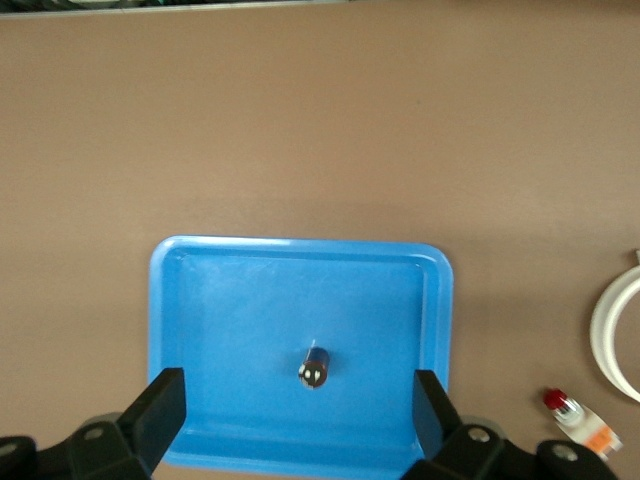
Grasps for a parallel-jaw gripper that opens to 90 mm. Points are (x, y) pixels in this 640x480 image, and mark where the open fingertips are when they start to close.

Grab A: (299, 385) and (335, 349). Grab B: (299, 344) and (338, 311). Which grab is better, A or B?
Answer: A

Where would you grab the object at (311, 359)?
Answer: [[292, 359], [336, 370]]

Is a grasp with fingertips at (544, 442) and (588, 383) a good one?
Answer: Yes

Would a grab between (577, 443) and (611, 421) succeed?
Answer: Yes

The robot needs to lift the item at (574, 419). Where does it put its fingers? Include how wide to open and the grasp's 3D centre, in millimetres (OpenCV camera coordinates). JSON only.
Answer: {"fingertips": [[555, 437], [595, 402]], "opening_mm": 59, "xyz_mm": [283, 198, 431]}

